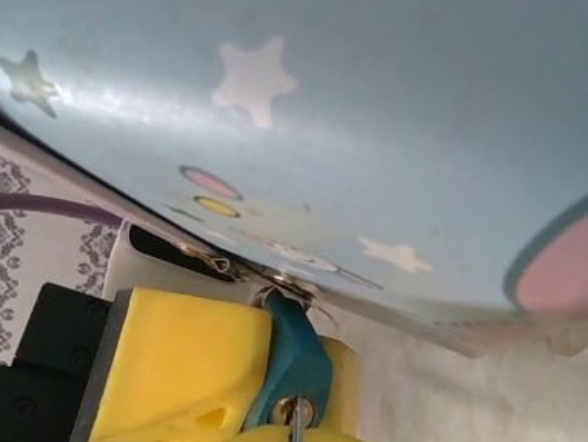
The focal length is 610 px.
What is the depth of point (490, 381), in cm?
24.7
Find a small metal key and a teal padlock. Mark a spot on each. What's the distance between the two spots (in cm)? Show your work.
Small metal key: pixel (293, 431), depth ≈ 8.8 cm
Teal padlock: pixel (299, 364), depth ≈ 10.6 cm
Difference across the image ≈ 0.6 cm
Depth difference = 10.6 - 8.8 = 1.8 cm
Total distance = √(difference across the image² + depth difference²) = √(0.6² + 1.8²) = 1.9 cm
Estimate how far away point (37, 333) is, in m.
0.166
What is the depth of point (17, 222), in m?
0.701
